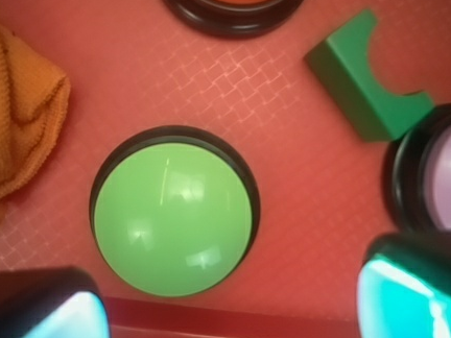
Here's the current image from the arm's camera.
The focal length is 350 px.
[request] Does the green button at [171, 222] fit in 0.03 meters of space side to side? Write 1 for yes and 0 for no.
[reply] 0
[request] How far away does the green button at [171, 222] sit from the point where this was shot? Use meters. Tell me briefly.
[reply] The distance from the camera to the green button at [171, 222] is 0.149 meters.
